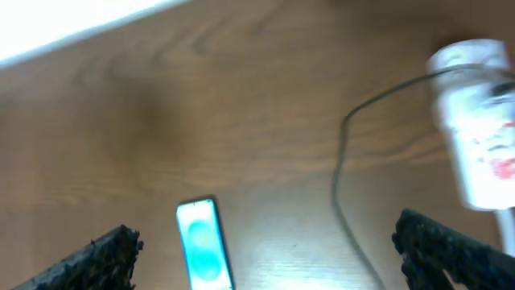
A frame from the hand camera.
### What about the phone @ 199,241, within 0.69 m of the jaw tips?
yes

### I'm aiming for the socket @ 475,138: left or right from here?
right

### From the fingertips, how far forward (along the gripper axis) is the socket @ 475,138?
0.22 m

